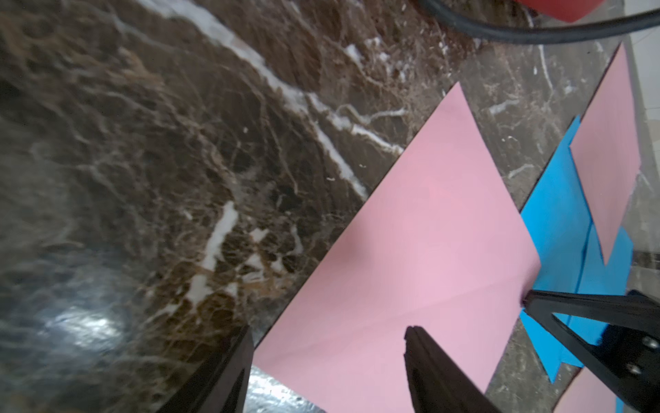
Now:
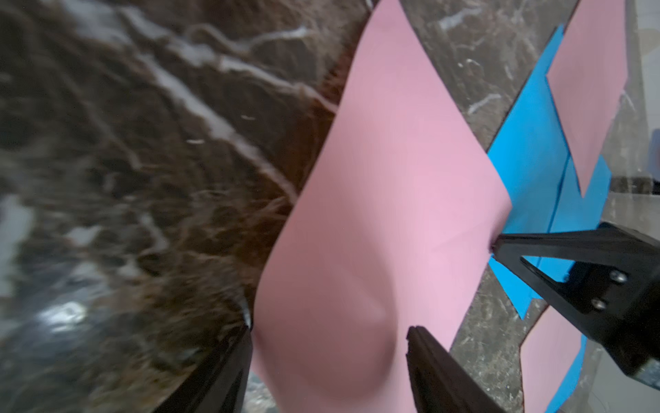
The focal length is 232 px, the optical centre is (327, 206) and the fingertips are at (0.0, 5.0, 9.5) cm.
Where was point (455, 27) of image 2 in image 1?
[500, 112]
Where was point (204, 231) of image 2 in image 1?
[324, 243]
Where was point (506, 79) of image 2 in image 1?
[537, 153]
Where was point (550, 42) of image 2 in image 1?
[570, 127]
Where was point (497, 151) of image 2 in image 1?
[528, 212]
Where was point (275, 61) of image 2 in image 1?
[383, 130]
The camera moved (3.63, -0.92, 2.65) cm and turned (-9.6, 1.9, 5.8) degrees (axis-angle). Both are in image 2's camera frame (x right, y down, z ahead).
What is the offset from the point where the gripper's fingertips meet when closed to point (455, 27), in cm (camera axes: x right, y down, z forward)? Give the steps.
In image 1: (500, 112)
Lens distortion: small
With the camera's turn undone = (500, 112) rotated by (9.6, -1.9, -5.8) degrees = (491, 47)
Parallax in x = 491 - 455 = 36 px
Pixels from centre = 491 - 327 = 164 px
Depth = (focal length * move right - pixels from centre * move ahead) / parallax = (232 * 3.63 - 164 * 2.65) / 36 = (842.16 - 434.6) / 36 = 407.56 / 36 = 11.3 cm
Right of the camera ≈ 6.3 cm
Down from the camera ≈ -8.2 cm
From the fingertips = (right, down, depth) - fingertips = (6.3, -8.2, 11.3) - (0.0, 5.0, 9.5) = (6.3, -13.2, 1.8) cm
Would closing now pinch that exact spot? no
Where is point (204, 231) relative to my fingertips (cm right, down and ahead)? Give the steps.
In image 1: (324, 243)
Lens distortion: small
With the camera's turn undone = (324, 243) rotated by (9.6, -1.9, -5.8) degrees = (318, 204)
Parallax in x = 318 - 204 = 114 px
Pixels from centre = 318 - 327 = -9 px
Depth = (focal length * move right - pixels from centre * move ahead) / parallax = (232 * 3.63 - (-9) * 2.65) / 114 = (842.16 - (-23.85)) / 114 = 866.01 / 114 = 7.6 cm
Right of the camera = (x - centre x) * depth / focal length = (204 - 327) * 7.6 / 232 = -4.0 cm
Down from the camera = (y - centre y) * depth / focal length = (231 - 206) * 7.6 / 232 = 0.8 cm
From the fingertips = (right, down, depth) - fingertips = (-4.0, 0.8, 7.6) - (0.0, 5.0, 9.5) = (-4.0, -4.2, -1.9) cm
Would closing now pinch that exact spot? no
